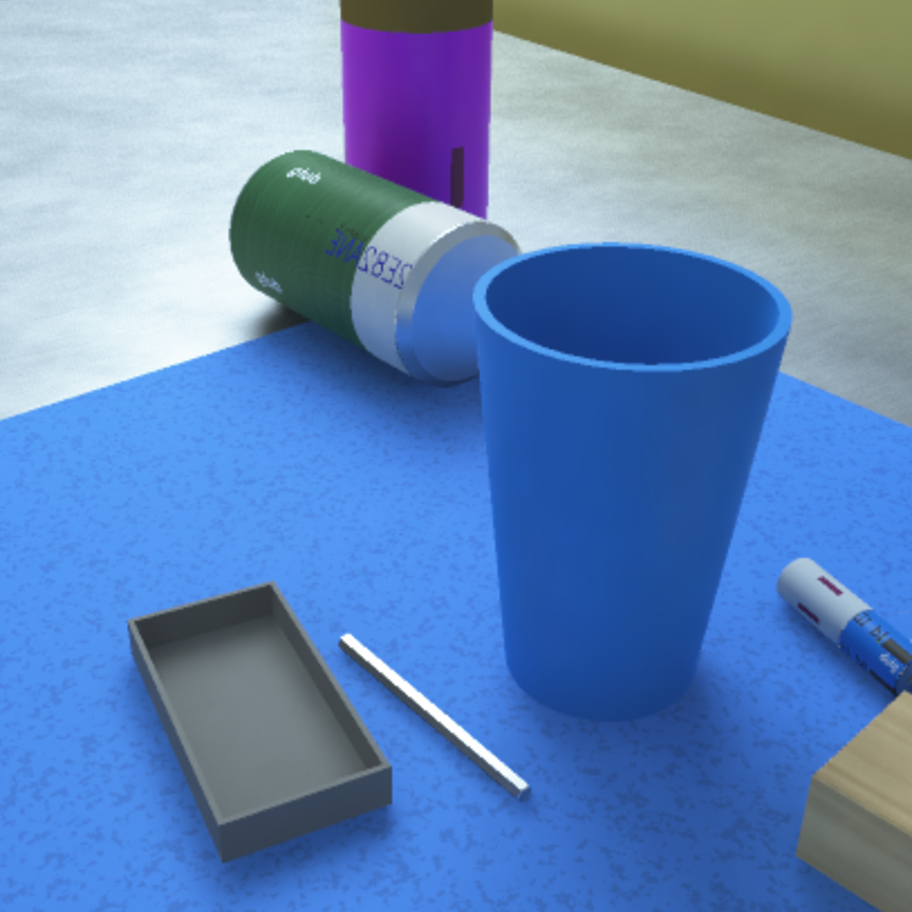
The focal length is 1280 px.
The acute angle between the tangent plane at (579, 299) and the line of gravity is 6°.
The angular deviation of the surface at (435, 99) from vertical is 0°.
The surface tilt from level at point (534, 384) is 84°.
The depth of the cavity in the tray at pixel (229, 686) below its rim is 1.1 centimeters.
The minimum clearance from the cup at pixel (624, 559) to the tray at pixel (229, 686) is 4.7 centimeters.
